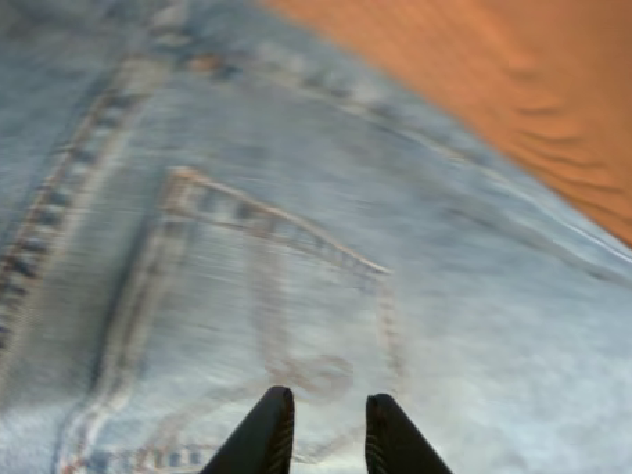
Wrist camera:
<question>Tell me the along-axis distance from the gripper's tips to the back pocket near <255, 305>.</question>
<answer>Approx. 10.7 cm.</answer>
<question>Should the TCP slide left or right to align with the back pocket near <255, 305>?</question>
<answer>Easy: left.</answer>
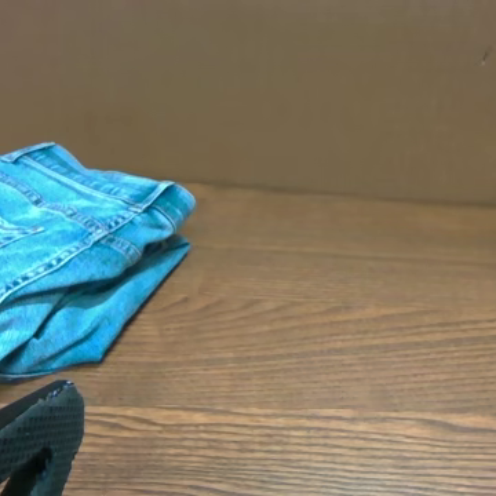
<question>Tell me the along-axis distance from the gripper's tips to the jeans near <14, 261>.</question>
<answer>Approx. 20.3 cm.</answer>
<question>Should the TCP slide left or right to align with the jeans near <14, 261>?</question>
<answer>Easy: left.</answer>
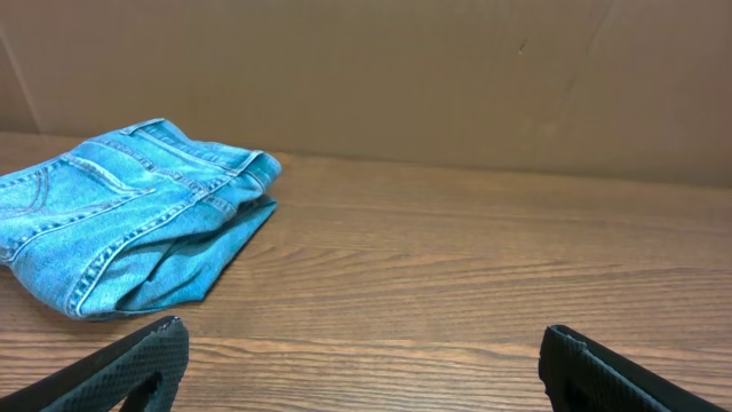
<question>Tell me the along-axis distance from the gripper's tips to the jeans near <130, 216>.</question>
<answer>Approx. 20.3 cm.</answer>
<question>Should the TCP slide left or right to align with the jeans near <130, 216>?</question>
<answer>Easy: left.</answer>
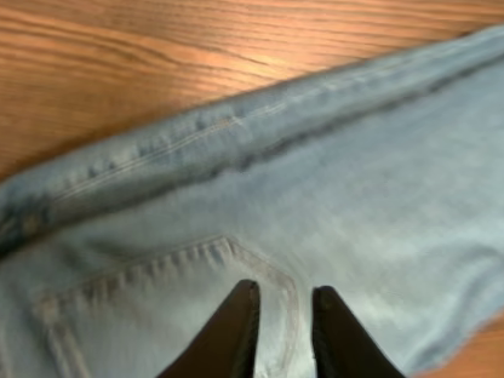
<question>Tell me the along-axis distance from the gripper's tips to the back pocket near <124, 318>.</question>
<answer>Approx. 12.2 cm.</answer>
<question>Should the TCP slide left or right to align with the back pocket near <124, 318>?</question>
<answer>Easy: left.</answer>
